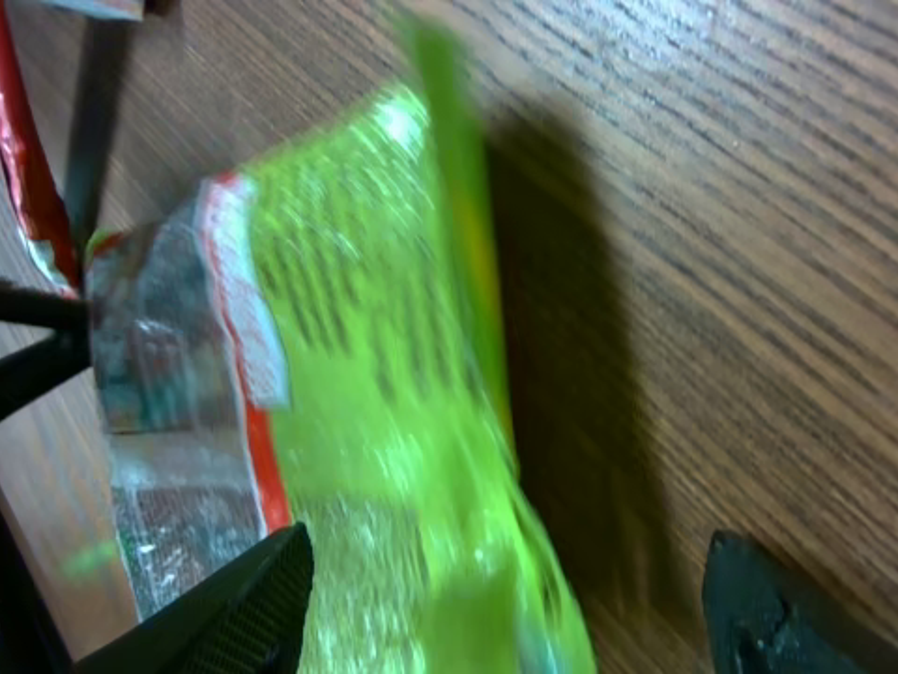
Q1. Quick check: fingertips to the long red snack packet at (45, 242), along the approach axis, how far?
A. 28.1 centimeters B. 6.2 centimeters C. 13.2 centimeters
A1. C

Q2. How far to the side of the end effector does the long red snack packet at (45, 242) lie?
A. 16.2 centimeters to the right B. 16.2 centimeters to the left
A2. B

